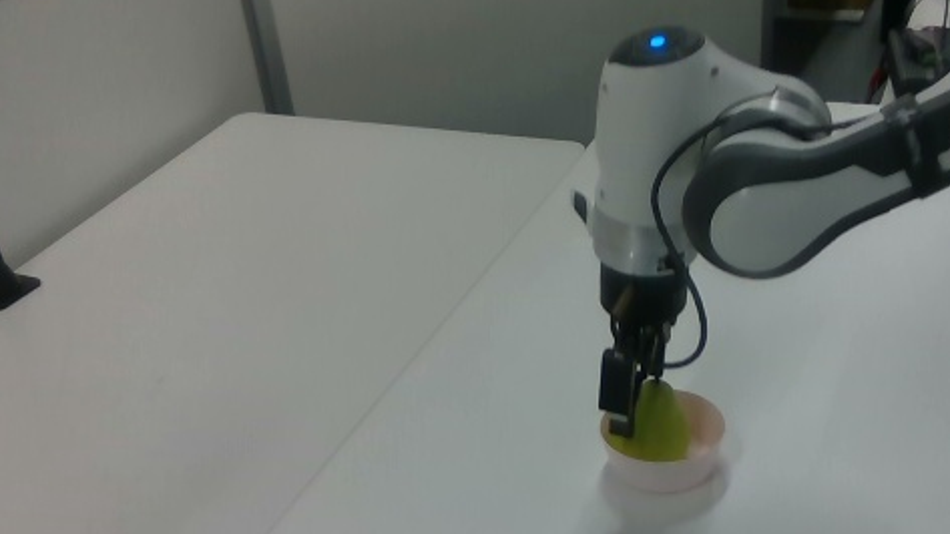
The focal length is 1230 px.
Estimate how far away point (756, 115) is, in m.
0.857
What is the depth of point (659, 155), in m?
0.893
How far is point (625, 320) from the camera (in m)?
1.003
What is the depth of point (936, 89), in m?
0.783
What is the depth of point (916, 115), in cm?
77.8
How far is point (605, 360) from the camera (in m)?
0.998
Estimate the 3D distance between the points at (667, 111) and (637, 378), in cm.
24.6
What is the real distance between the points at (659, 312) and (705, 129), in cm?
16.1
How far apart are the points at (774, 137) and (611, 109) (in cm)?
12.6
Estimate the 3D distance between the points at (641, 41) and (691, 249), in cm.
16.9
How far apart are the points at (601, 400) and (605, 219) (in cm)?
15.6
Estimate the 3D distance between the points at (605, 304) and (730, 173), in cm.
22.0
